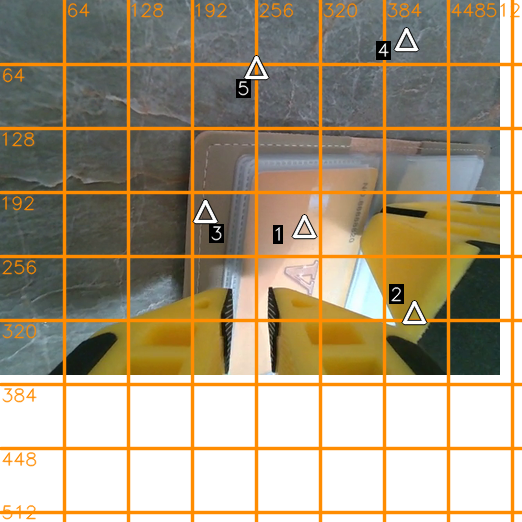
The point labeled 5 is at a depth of 88 millimetres.
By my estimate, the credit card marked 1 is 106 millimetres from the camera.
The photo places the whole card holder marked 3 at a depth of 90 millimetres.
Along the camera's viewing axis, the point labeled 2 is 90 millimetres out.
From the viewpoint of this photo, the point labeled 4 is 112 millimetres away.
